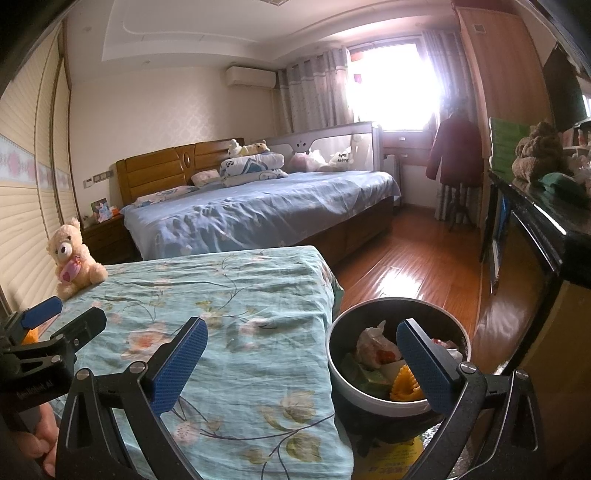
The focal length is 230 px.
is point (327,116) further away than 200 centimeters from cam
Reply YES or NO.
YES
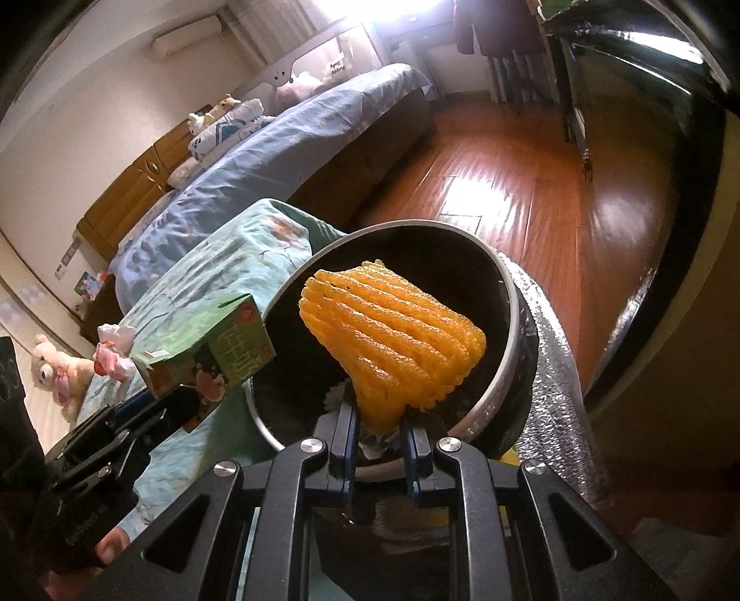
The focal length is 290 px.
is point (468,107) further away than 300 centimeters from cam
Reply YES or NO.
NO
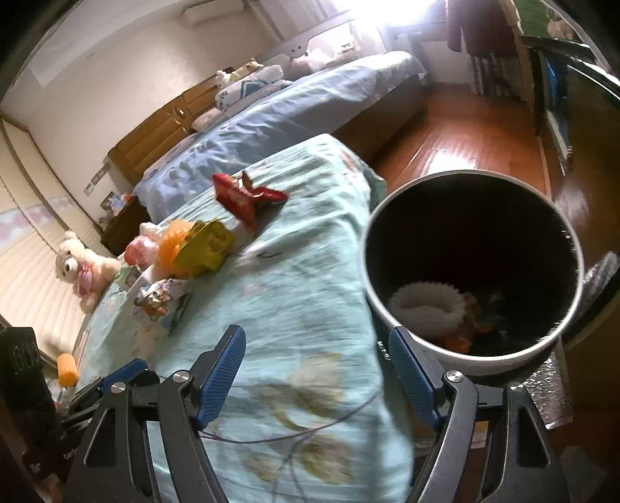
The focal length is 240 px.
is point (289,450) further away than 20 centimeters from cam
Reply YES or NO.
NO
